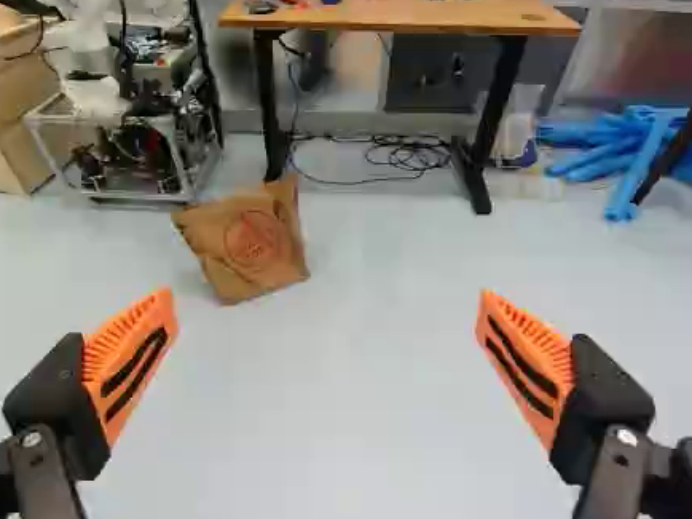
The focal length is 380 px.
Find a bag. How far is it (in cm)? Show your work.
Location: (244, 241)
Endpoints: (199, 259), (299, 227)
Size in pixels = sqrt((299 - 199)**2 + (259 - 227)**2) = 105 px
Physical size ~ 30.3 cm
Distance from the camera = focal length * physical size / size in pixels = 380 * 30.3 / 105 = 109.7 cm
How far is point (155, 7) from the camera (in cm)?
134.6
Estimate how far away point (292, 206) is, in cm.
113.5
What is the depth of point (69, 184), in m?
1.430
